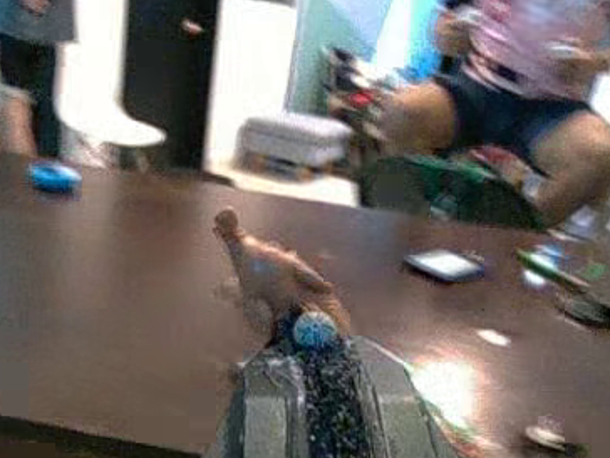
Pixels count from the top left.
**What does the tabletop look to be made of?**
It looks like dark brown wood or a wood laminate.

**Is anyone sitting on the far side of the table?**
Yes, one person.

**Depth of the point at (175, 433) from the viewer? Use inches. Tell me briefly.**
Roughly 16.5 inches.

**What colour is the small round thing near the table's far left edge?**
Bright blue

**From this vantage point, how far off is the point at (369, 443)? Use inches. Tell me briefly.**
About 3.2 inches from the camera.

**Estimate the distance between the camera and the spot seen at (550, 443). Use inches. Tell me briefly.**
18.5 inches.

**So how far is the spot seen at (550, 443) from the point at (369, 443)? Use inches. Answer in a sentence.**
My estimate is 17.2 inches.

